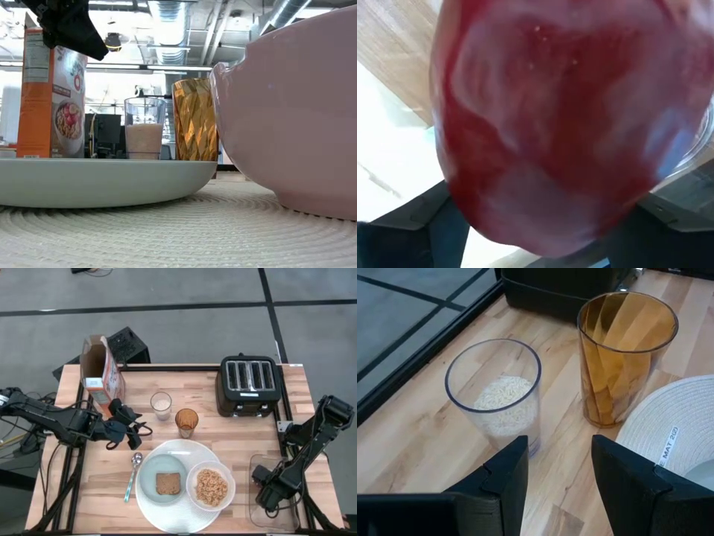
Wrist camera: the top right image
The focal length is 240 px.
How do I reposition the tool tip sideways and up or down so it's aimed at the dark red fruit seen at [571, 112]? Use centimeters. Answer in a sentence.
Correction is 0.6 cm to the right and 4.0 cm up.
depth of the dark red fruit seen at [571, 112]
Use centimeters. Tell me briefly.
6.1 cm, roughly.
